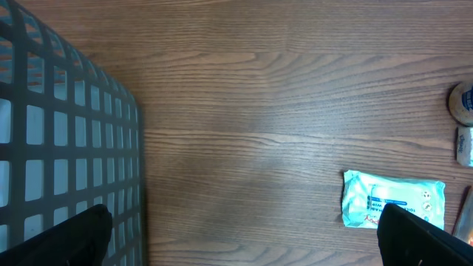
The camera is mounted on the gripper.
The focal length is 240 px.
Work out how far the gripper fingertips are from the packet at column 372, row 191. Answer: 28.2 cm
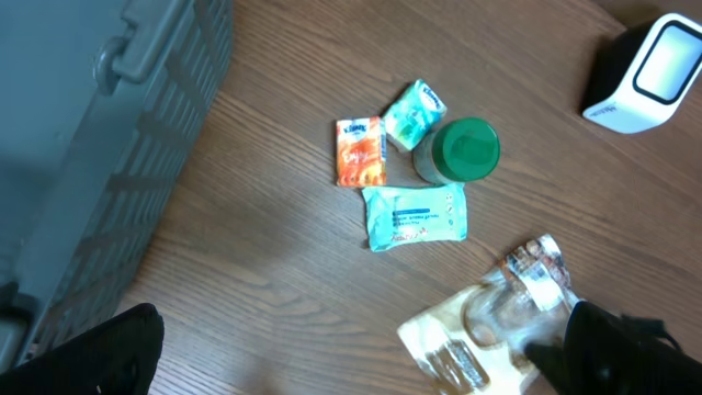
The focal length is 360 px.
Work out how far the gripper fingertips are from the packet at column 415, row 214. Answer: 34.0 cm
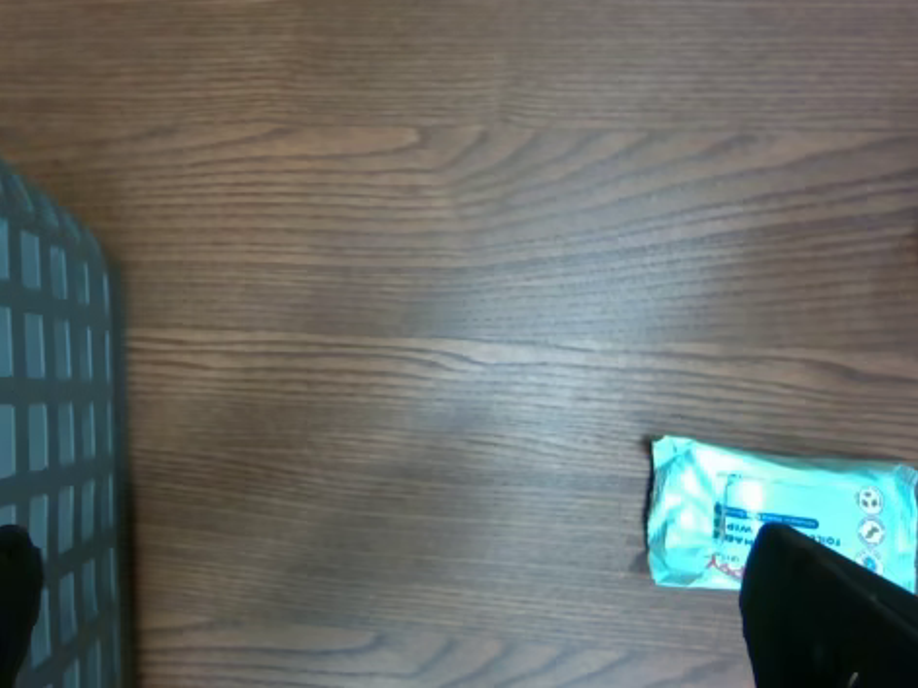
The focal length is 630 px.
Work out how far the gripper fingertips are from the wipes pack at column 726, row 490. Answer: 28.3 cm
